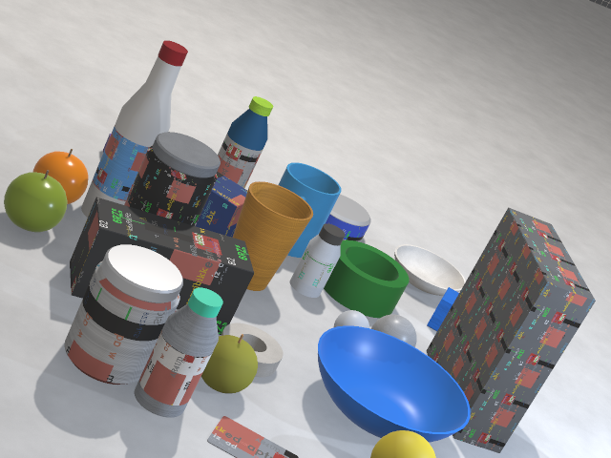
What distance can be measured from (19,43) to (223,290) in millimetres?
710

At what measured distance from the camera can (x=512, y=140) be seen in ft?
8.333

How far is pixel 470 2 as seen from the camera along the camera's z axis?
12.087 feet

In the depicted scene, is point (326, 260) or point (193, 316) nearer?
point (193, 316)

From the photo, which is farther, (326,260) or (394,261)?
(394,261)

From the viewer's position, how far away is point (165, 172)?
51.87 inches

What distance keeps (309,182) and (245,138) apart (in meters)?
0.105

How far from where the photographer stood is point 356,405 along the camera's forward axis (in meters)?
1.241

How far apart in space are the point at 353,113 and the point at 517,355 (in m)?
0.995

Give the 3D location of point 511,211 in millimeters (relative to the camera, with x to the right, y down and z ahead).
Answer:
(242, -21, 1427)

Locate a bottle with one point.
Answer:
[179, 355]

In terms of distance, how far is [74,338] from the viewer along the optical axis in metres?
1.161

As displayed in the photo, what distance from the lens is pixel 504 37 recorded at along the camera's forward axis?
344.4 cm

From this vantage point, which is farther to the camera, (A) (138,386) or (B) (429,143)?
(B) (429,143)

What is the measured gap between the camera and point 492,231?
6.582 ft

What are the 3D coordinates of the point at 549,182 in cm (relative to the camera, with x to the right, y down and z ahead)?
(48.1, -9.1, 239.2)

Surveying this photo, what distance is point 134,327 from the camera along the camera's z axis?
1135mm

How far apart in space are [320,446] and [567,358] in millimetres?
578
